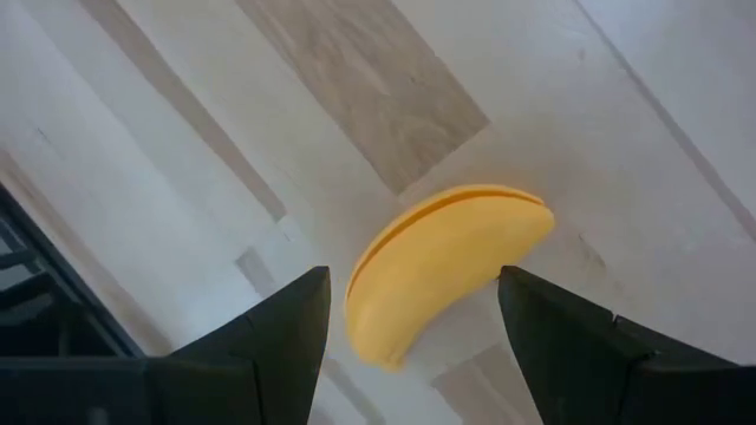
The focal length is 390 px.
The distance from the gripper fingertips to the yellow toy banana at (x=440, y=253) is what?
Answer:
Around 1.8 cm, I'd say.
